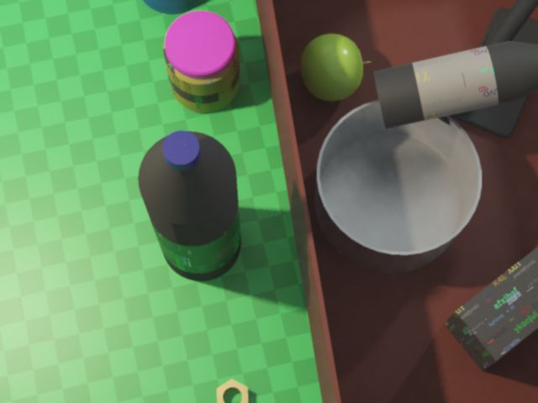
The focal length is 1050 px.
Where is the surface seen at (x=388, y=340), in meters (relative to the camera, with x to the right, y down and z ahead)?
(0.128, 0.149, 1.123)

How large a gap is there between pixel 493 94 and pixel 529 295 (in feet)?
0.681

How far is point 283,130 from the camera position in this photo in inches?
43.04

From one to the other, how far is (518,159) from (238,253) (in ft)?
1.097

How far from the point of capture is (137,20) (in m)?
1.233

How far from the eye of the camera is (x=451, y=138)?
112.2 centimetres

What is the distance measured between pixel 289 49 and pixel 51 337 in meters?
0.424

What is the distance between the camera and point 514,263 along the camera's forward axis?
45.21 inches

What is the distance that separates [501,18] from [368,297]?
0.370 meters

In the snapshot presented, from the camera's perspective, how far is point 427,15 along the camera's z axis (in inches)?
48.59

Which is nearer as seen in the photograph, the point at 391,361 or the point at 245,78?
the point at 391,361

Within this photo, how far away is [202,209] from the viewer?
2.987 feet

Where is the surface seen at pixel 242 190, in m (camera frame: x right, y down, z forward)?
(-0.030, -0.013, 1.173)

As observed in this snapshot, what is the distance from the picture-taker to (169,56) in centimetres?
110.4

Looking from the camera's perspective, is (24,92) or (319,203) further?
(24,92)

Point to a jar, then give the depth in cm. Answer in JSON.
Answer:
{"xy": [202, 61], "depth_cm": 110.2}

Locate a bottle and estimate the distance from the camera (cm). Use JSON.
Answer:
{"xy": [192, 203], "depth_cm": 90.2}

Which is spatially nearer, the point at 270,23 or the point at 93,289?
the point at 270,23

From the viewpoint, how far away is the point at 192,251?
1013mm
